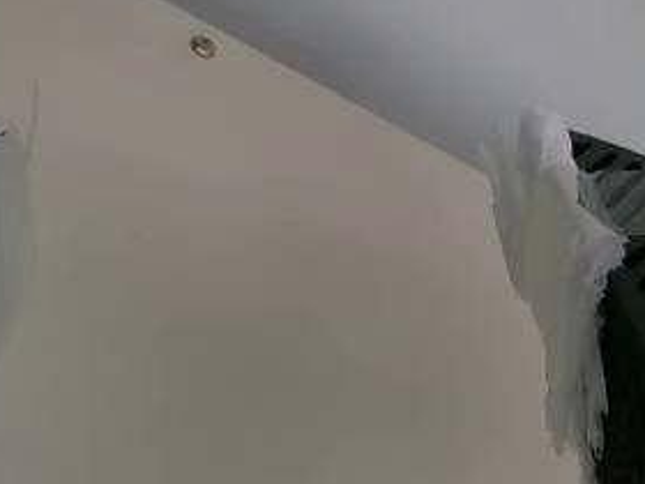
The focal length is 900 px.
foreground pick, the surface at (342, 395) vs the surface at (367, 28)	the surface at (342, 395)
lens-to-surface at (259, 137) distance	18.3 in
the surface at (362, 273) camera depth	17.9 in
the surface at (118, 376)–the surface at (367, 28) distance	10.5 in
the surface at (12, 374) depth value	13.4 in
